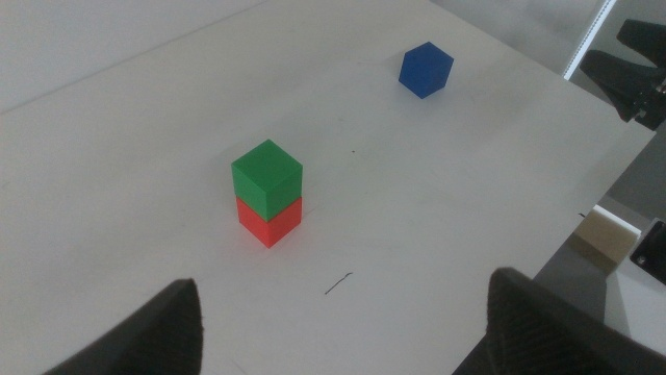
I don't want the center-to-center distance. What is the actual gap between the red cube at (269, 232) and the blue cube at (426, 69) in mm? 271 mm
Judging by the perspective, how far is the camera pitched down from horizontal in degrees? 52°
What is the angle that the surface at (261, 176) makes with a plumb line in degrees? 81°
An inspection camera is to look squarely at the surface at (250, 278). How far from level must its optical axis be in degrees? 90°
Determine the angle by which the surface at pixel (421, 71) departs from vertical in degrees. 7°
